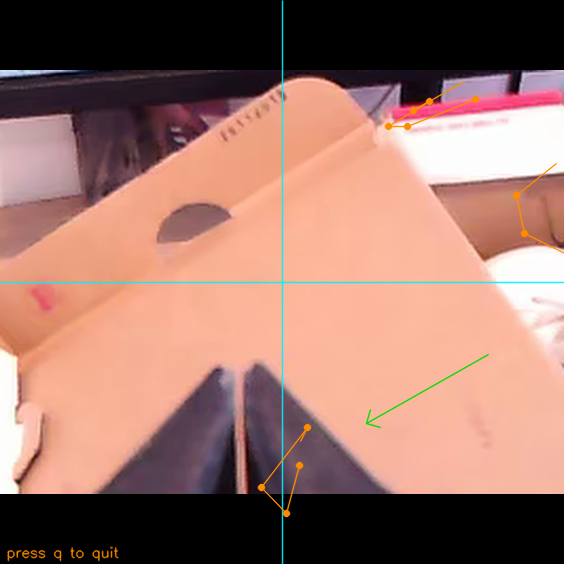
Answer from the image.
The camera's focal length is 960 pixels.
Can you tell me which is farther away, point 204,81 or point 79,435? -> Point 204,81.
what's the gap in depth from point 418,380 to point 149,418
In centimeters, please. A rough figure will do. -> About 7 centimetres.
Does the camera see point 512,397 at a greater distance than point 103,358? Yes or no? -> No.
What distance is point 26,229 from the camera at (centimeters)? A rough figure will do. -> About 60 centimetres.
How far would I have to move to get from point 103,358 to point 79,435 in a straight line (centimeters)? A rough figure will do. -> About 4 centimetres.
